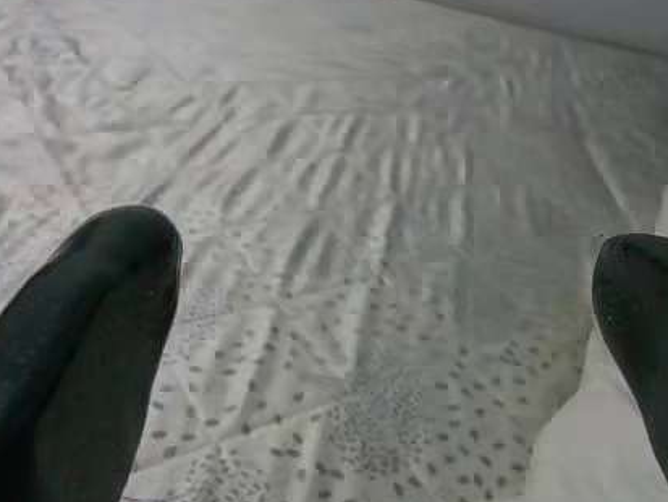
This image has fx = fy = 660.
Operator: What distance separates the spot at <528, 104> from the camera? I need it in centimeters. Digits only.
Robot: 93.8
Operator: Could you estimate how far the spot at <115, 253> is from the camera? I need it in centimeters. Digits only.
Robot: 8.3
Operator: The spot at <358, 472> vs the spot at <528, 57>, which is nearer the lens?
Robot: spot at <358, 472>
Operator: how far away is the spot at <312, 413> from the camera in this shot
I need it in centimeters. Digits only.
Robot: 41.4
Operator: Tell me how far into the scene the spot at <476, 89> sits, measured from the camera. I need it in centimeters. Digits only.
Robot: 94.1
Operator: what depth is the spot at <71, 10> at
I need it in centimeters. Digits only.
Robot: 90.4
